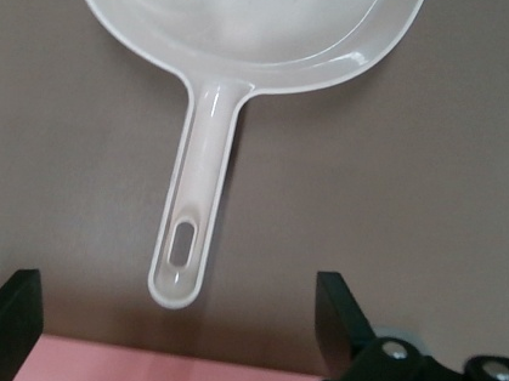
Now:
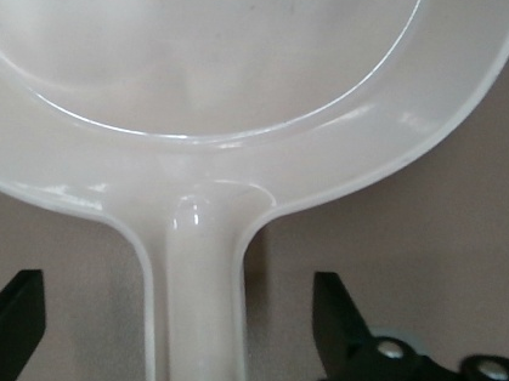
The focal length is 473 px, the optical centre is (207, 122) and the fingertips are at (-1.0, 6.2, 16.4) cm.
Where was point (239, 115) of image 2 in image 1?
[249, 52]
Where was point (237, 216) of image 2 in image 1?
[237, 93]
